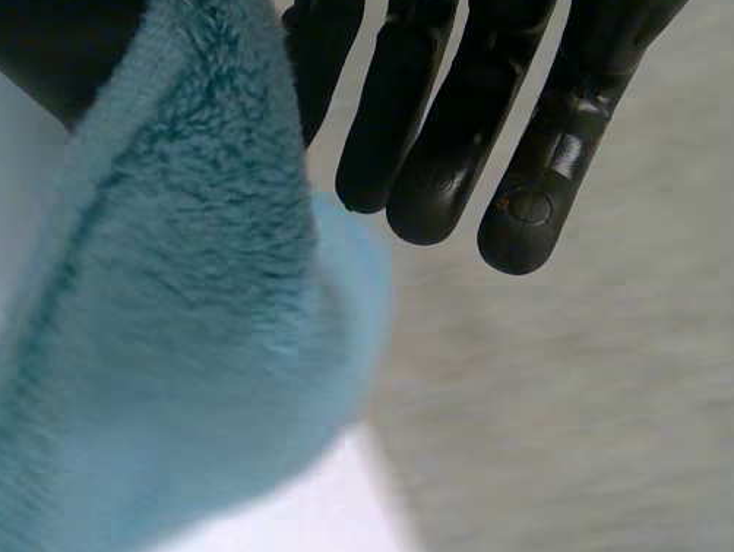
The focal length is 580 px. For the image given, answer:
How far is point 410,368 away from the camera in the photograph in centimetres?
63.6

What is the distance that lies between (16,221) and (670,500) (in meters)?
0.601

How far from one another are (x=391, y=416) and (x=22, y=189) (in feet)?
1.440

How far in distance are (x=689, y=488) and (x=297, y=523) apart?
367 millimetres

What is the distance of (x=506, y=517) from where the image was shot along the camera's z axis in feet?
2.025

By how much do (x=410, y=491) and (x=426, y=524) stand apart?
4.0 centimetres

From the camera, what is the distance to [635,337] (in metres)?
0.556

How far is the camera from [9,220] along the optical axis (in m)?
0.339

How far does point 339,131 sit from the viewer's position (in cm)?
63.8

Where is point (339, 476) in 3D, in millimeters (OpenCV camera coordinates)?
(-26, 192, 557)

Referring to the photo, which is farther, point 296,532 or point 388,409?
point 388,409

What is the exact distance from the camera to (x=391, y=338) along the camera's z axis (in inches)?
25.22

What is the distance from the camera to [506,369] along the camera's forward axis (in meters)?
0.601

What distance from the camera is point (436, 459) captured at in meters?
0.637

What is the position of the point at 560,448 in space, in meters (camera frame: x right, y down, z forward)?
(0.194, 0.173, 0.591)

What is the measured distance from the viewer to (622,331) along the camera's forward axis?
560 mm

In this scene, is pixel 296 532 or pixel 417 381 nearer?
pixel 296 532

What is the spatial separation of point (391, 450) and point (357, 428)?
53mm

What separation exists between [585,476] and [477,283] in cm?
21.8

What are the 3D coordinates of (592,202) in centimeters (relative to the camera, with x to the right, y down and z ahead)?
(21.5, -7.0, 55.6)
